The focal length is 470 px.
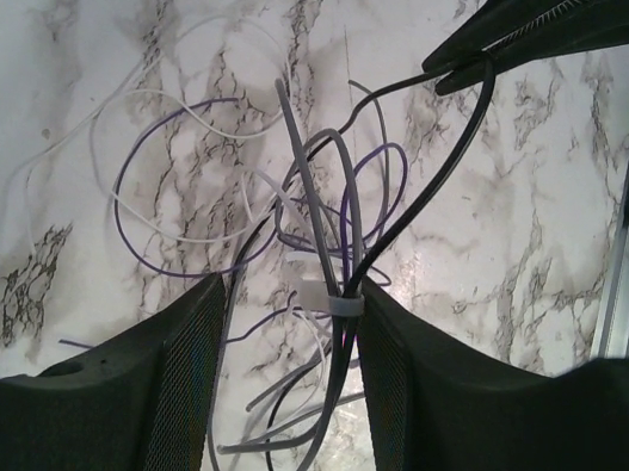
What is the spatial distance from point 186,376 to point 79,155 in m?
0.214

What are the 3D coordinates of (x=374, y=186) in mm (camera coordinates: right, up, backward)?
(42, 35, -335)

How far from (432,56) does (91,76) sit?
0.225 m

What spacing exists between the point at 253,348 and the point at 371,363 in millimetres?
179

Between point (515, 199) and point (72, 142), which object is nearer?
point (72, 142)

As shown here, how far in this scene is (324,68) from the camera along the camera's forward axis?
338mm

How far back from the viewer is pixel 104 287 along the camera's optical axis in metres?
0.257

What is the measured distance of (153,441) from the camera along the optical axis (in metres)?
0.075

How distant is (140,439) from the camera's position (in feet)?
0.226

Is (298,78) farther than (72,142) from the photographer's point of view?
Yes

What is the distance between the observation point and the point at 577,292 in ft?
1.281

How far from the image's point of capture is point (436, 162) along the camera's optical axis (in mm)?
360

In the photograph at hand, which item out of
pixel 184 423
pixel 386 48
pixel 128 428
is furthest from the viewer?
pixel 386 48

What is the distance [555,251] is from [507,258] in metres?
0.051

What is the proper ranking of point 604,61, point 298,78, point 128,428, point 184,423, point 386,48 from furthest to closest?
point 604,61 > point 386,48 > point 298,78 > point 184,423 > point 128,428

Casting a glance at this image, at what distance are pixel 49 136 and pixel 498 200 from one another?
322mm

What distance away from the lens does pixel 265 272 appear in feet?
0.965

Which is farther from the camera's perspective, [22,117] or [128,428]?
[22,117]

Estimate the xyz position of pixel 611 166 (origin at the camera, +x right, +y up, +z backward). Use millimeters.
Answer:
(272, 64, -436)

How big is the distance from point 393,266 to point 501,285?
9.5 centimetres

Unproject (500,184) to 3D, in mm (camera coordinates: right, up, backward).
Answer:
(150, 41, -381)

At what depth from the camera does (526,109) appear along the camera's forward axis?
16.05 inches

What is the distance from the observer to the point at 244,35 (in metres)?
0.318
